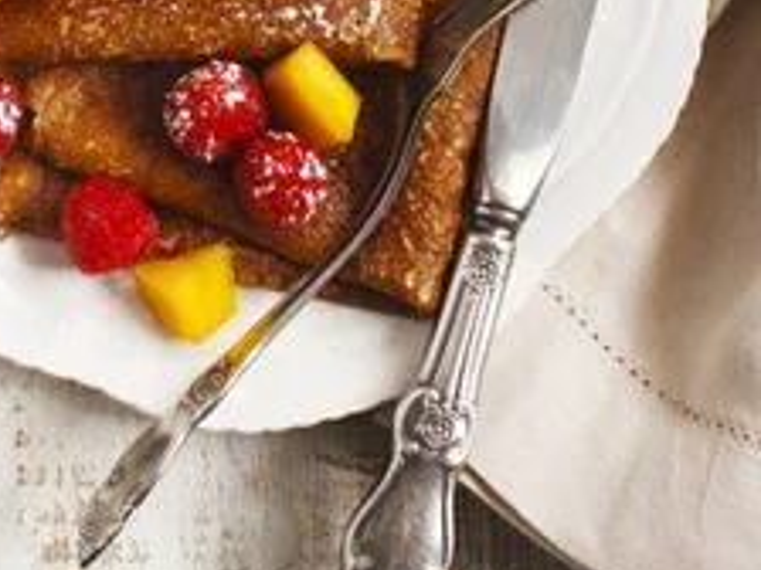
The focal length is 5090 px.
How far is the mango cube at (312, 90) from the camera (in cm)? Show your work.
Edge pixels: (277, 61), (350, 142)
True size ≈ 2.5 cm
Size in pixels = √((350 - 277)² + (142 - 61)²) = 109 px
Depth = focal length × true size / size in pixels = 5090 × 2.5 / 109 = 116.7 cm
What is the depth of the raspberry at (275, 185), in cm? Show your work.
Edge pixels: (280, 131), (280, 229)
True size ≈ 2.2 cm
Size in pixels = 229 - 131 = 98 px
Depth = focal length × true size / size in pixels = 5090 × 2.2 / 98 = 114.3 cm
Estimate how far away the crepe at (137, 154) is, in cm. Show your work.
Edge pixels: (25, 133), (381, 168)
True size ≈ 8.1 cm
Size in pixels = √((381 - 25)² + (168 - 133)²) = 358 px
Depth = focal length × true size / size in pixels = 5090 × 8.1 / 358 = 115.2 cm
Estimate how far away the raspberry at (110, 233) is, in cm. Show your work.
Edge pixels: (59, 227), (159, 227)
True size ≈ 2.3 cm
Size in pixels = 159 - 59 = 100 px
Depth = focal length × true size / size in pixels = 5090 × 2.3 / 100 = 117.1 cm
